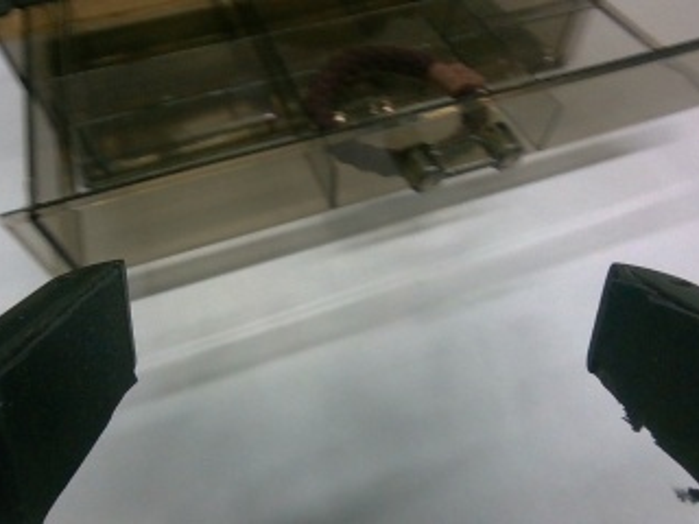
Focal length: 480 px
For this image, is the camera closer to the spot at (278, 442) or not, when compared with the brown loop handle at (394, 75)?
yep
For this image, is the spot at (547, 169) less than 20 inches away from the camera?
yep
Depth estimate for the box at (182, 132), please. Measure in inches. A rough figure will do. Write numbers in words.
seven inches
